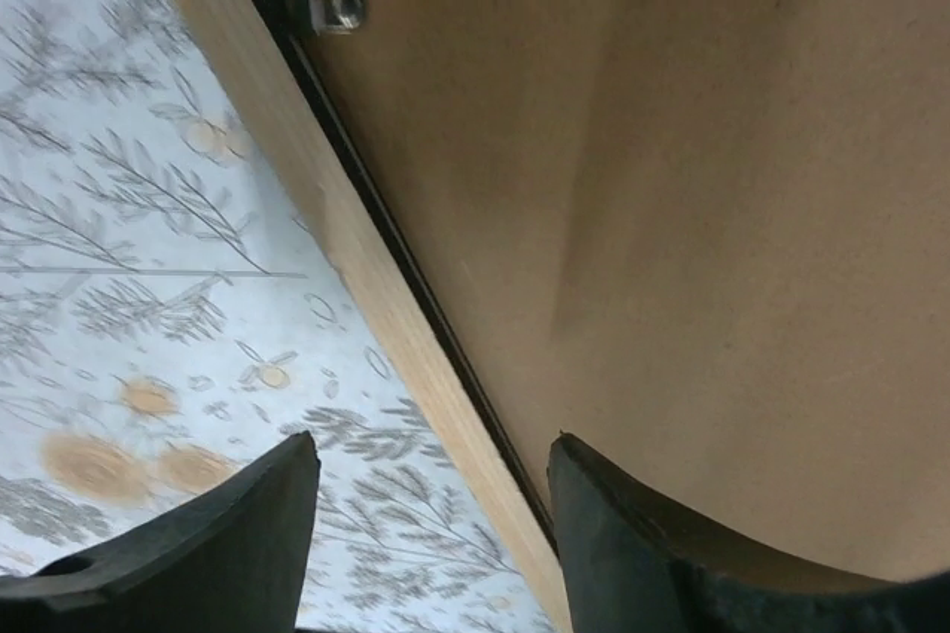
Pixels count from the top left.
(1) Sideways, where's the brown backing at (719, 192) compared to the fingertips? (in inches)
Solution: Right: 2.5 in
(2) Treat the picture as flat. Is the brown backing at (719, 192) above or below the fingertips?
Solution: Above
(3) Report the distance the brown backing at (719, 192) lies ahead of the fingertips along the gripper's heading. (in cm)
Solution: 3.9 cm
